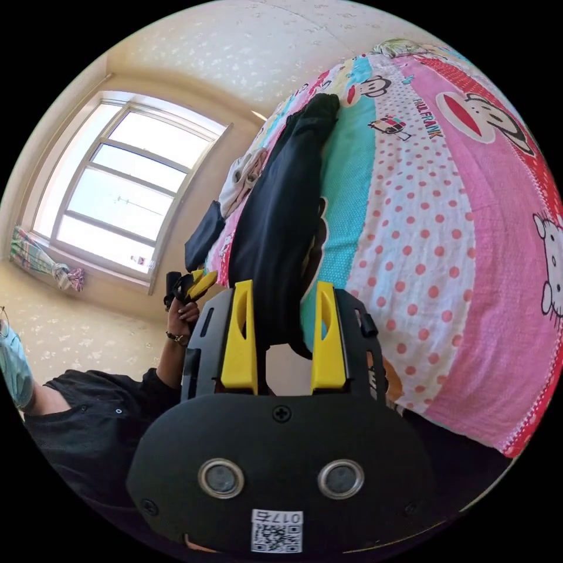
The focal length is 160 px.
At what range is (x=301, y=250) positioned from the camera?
21.7 cm

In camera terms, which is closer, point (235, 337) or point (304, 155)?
point (235, 337)

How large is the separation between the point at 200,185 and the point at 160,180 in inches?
18.72

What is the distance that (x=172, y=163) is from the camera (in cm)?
116.6

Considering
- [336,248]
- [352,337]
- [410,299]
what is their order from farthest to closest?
[336,248] → [410,299] → [352,337]

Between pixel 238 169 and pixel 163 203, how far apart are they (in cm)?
124.9

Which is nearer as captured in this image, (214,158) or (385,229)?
(385,229)

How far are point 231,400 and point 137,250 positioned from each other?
1.864 m

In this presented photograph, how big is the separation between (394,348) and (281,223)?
0.654ft

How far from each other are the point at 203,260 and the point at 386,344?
2.676 ft

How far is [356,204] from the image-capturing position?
18.3cm

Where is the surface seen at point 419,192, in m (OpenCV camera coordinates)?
(0.142, -0.098, 0.119)

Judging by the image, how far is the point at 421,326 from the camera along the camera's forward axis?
0.099 m

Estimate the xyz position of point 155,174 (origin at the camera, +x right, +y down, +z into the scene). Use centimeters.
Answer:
(-128.2, -112.2, 111.4)

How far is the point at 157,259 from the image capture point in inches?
48.09

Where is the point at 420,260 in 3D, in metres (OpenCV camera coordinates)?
(0.116, -0.023, 0.109)

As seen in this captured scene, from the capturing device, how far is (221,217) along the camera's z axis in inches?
27.60

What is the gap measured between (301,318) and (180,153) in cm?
205.5

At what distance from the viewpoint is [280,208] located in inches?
8.83

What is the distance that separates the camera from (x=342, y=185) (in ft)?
0.693

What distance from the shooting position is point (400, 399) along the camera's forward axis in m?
0.110

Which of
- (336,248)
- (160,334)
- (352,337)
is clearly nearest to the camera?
(352,337)

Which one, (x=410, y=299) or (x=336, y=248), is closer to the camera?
(x=410, y=299)
